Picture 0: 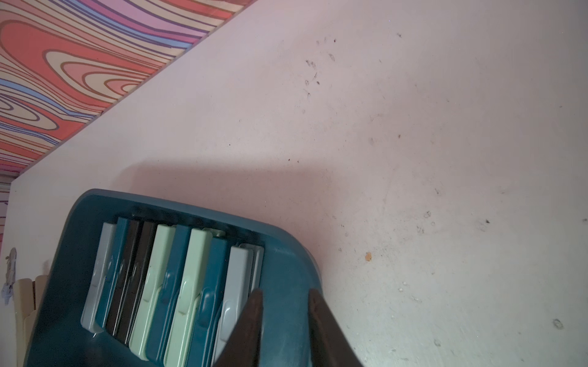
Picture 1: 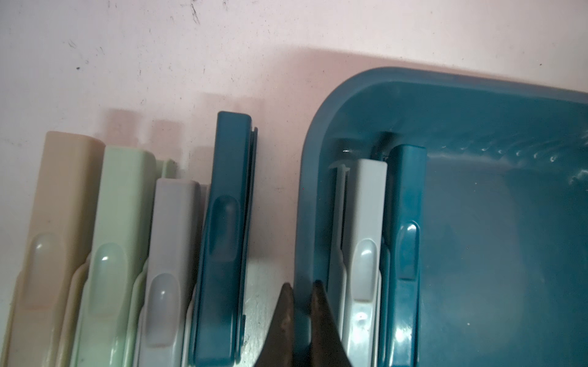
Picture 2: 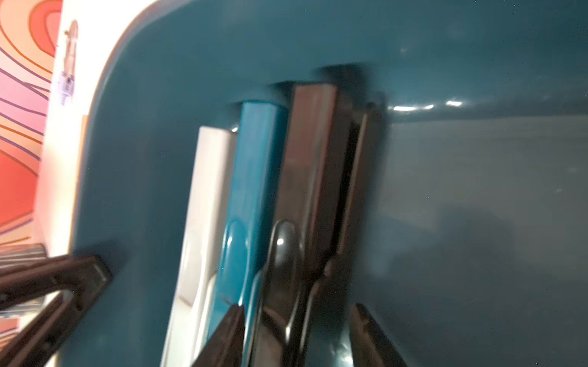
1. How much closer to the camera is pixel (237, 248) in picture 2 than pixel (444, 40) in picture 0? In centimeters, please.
9.5 centimetres
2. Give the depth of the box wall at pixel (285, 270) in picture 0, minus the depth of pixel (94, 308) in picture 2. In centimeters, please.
8.9 centimetres
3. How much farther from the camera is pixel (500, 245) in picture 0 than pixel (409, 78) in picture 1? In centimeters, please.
6.0 centimetres
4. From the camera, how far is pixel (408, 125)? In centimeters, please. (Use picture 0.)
20.7 centimetres
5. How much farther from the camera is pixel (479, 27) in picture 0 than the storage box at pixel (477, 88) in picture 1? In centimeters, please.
9.1 centimetres
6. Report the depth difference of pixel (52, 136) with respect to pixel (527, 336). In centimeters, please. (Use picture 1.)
-6.4 centimetres
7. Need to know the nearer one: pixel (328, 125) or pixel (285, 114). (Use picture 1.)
Pixel (328, 125)
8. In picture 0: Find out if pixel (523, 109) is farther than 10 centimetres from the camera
Yes
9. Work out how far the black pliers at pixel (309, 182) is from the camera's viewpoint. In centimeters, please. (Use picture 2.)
9.8 centimetres
